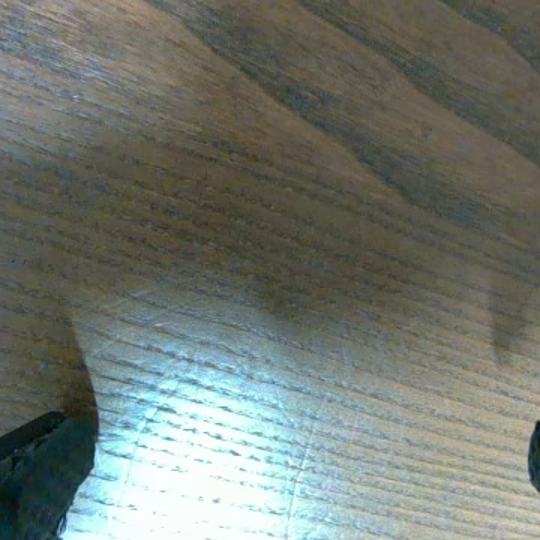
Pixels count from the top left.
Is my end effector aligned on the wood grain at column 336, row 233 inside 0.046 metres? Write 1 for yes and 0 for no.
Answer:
1
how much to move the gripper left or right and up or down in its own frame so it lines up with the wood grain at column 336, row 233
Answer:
0.005 metres to the right, then 0.035 metres up
